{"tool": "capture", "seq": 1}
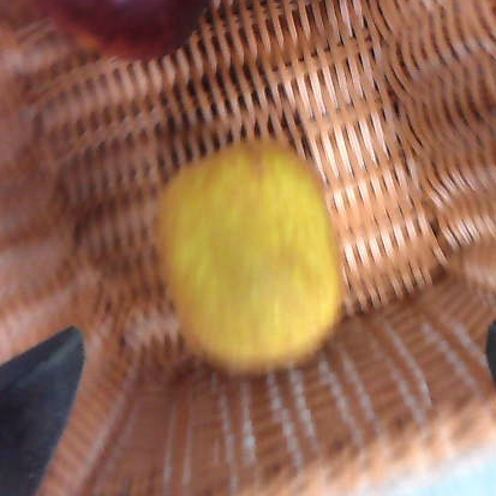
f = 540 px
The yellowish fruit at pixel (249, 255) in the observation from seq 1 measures 6 centimetres across.
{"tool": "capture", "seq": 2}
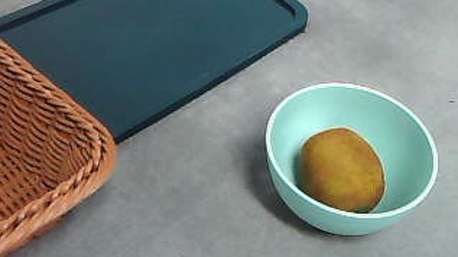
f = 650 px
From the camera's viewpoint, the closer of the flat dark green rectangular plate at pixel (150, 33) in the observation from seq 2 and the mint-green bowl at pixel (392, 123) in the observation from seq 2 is the mint-green bowl.
